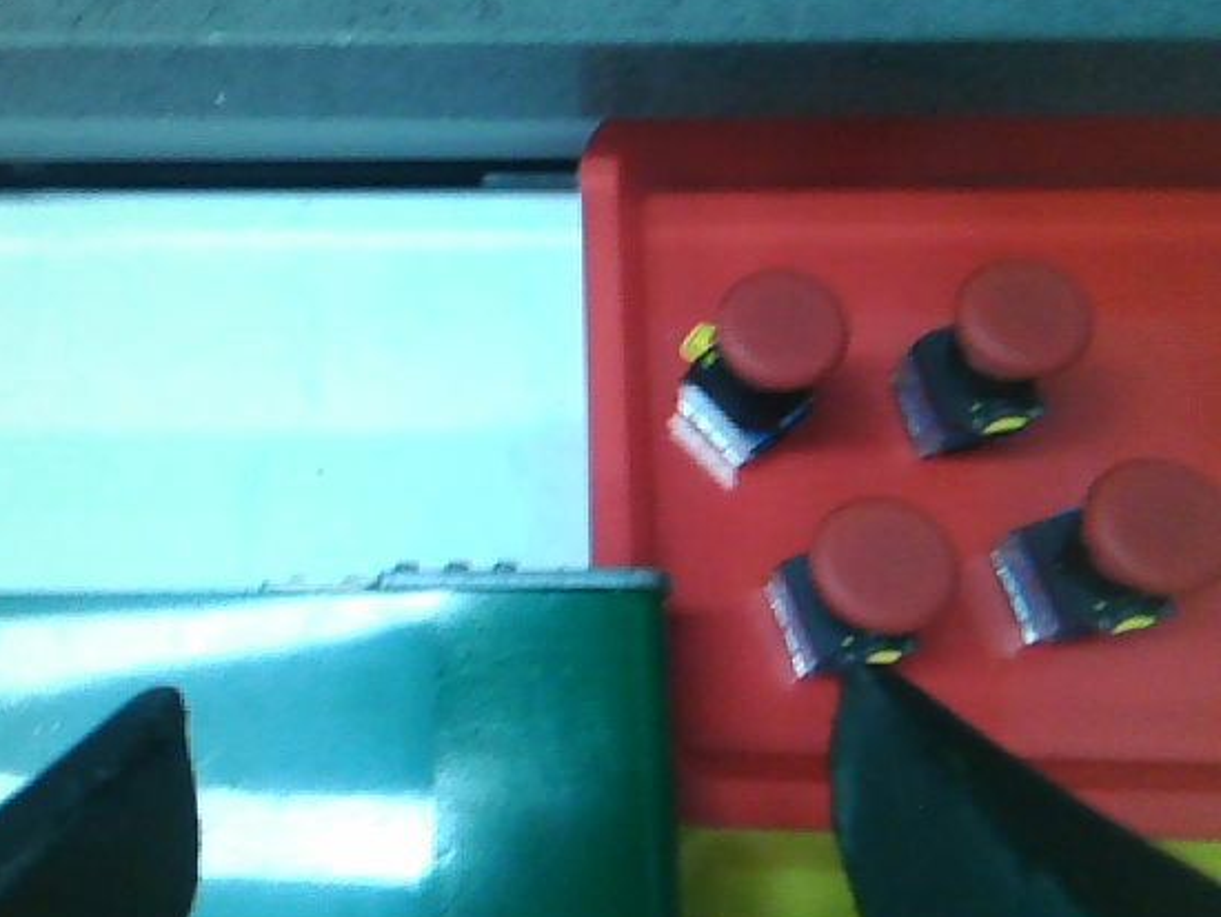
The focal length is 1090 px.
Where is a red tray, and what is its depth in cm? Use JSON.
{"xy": [882, 207], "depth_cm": 41.1}
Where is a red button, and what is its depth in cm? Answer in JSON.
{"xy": [882, 562], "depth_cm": 29.0}
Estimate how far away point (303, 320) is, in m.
0.409
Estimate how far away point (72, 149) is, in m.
0.416
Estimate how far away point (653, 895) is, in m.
0.275
